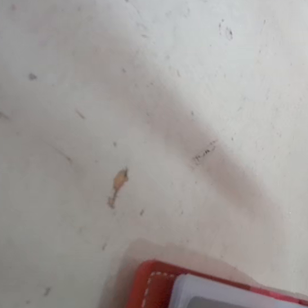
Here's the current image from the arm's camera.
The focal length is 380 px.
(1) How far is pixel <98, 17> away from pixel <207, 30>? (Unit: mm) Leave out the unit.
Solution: 41
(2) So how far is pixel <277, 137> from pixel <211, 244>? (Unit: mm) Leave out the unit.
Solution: 58
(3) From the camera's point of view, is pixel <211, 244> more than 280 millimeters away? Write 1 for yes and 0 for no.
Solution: 0
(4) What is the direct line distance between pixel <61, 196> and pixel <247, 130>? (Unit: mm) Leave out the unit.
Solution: 76
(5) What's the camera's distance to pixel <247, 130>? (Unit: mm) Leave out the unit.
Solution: 149
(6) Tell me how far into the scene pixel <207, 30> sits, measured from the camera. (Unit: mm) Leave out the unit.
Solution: 136
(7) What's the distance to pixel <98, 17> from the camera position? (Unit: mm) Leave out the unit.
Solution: 111
